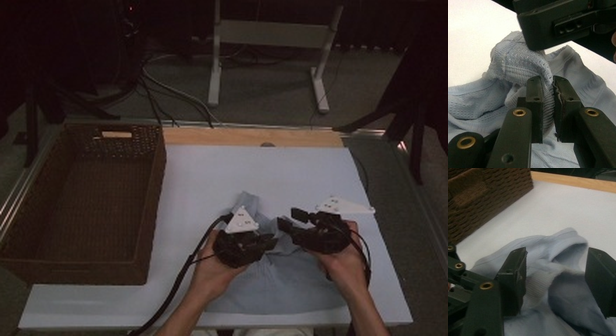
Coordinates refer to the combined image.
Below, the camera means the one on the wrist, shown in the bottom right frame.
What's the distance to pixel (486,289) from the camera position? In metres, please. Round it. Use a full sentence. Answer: Looking through the camera, pixel (486,289) is about 0.07 metres away.
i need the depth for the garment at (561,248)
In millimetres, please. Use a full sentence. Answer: Looking through the camera, the garment at (561,248) is about 214 millimetres away.
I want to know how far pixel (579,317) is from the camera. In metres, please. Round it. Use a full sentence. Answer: Pixel (579,317) sits 0.17 metres from the camera.
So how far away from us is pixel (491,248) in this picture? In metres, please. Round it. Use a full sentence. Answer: In camera coordinates, pixel (491,248) has a depth of 0.32 metres.
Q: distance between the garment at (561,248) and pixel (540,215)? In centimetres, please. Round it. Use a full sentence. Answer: From the garment at (561,248) to pixel (540,215) it is 17 centimetres.
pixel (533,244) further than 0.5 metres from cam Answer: nope
